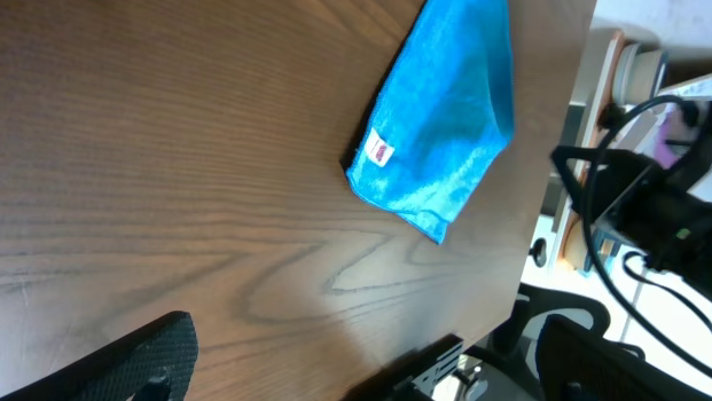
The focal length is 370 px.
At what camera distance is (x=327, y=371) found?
397 mm

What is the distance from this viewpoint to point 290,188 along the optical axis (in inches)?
11.63

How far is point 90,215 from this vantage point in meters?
0.198

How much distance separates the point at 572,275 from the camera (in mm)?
1223

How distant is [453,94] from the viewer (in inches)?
16.09

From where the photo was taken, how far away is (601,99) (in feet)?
3.605

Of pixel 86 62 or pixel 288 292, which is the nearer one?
pixel 86 62

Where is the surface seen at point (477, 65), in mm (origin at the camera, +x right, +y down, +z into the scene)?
(140, -155, 424)

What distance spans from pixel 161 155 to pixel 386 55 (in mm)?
214

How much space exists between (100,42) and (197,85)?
5.1 centimetres

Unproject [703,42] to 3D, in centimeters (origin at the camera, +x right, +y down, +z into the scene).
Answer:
(100.6, -45.6, 105.2)

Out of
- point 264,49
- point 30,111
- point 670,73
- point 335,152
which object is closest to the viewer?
point 30,111

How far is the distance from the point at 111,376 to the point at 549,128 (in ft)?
2.842

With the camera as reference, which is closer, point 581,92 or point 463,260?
point 463,260

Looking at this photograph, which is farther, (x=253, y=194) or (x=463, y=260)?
(x=463, y=260)

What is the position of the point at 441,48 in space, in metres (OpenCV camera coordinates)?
(0.090, -0.160, 0.388)

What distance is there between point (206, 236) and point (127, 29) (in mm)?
129

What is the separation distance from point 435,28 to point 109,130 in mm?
308

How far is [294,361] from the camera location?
0.352 metres

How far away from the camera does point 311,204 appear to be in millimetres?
316

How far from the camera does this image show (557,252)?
3.817 ft

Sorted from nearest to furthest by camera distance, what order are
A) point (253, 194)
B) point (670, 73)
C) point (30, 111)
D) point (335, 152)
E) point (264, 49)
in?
point (30, 111) → point (264, 49) → point (253, 194) → point (335, 152) → point (670, 73)

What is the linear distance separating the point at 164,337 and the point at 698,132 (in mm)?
370
